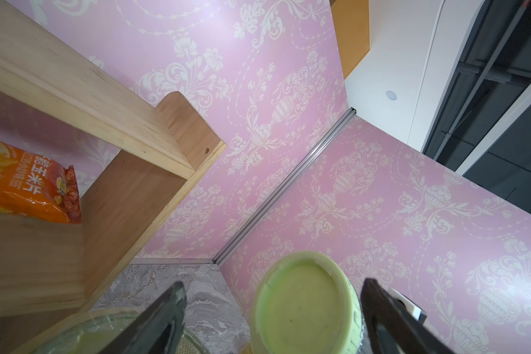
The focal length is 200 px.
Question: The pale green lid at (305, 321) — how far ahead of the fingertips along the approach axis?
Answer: Roughly 19 mm ahead of the tips.

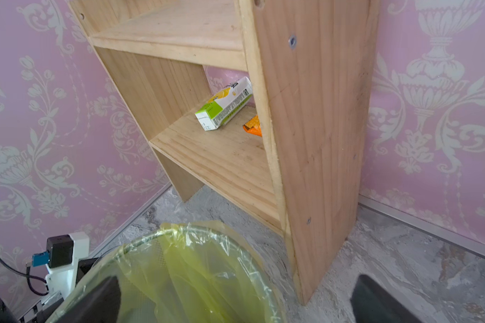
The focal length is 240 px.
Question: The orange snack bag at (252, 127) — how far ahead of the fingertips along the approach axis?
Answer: Roughly 341 mm ahead of the tips.

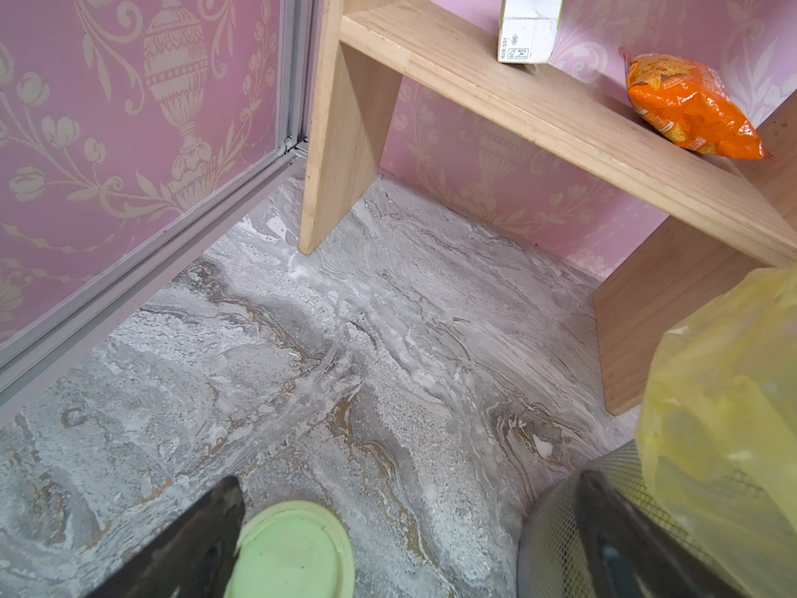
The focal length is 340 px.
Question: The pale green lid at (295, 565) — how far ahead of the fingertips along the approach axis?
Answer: Roughly 57 mm ahead of the tips.

